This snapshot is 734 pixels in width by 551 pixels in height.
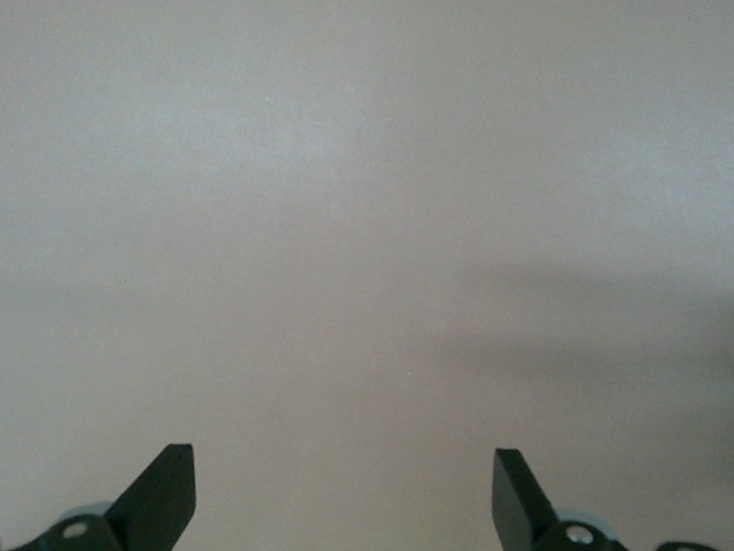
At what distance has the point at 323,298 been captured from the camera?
584mm

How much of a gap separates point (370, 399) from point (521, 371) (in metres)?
0.18

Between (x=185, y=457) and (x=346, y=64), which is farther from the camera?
(x=346, y=64)

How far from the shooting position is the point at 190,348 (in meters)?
0.61

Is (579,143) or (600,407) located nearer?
(579,143)

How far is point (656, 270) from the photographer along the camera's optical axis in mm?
548

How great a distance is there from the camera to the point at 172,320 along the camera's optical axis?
23.74 inches

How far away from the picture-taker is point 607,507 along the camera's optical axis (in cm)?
58.9

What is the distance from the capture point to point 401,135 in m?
0.55

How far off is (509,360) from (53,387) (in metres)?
0.56

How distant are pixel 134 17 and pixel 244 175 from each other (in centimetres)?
20.5

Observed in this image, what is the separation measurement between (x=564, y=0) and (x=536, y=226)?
0.23 metres

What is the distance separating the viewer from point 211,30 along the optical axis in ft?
1.81

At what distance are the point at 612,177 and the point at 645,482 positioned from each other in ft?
1.17

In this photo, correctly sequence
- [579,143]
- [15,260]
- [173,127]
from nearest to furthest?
[579,143] → [173,127] → [15,260]

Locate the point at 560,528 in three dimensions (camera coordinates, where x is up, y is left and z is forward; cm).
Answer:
(-5.5, -4.2, 10.7)

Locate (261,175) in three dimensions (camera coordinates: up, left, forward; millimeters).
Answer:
(111, 117, 570)

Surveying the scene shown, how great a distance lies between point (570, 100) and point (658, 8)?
12.1 cm

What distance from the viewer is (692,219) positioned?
0.54 meters

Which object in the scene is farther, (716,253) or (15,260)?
(15,260)

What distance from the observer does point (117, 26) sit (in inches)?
22.08

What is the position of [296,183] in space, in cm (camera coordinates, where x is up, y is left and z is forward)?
(10.2, 7.8, 56.8)

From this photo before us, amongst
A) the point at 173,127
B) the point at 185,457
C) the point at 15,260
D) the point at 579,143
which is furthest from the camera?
the point at 15,260
